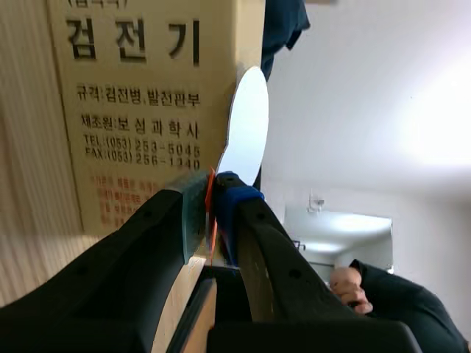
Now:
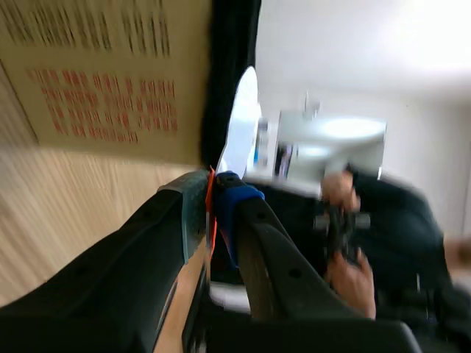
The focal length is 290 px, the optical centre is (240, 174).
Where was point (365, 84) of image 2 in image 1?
[366, 182]
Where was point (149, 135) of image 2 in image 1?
hidden
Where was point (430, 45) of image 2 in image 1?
[422, 149]
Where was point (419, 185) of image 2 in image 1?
[436, 285]
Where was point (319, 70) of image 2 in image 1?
[321, 169]
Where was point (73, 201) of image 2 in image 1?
hidden
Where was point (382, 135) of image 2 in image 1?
[388, 231]
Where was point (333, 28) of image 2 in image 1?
[331, 133]
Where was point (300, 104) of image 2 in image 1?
[305, 200]
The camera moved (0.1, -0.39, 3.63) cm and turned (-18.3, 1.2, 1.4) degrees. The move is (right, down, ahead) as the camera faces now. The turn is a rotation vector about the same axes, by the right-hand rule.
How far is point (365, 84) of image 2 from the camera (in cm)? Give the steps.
Same point in image 1: (366, 182)
Lens distortion: small
Without the rotation = (366, 182) rotated by (18.3, -1.2, -1.4) degrees = (363, 84)
Parallax in x = 363 - 365 = -2 px, too small to triangulate
Estimated depth: about 222.1 cm
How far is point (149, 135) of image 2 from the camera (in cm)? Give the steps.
Same point in image 1: hidden, so can't triangulate
Estimated depth: about 13.8 cm
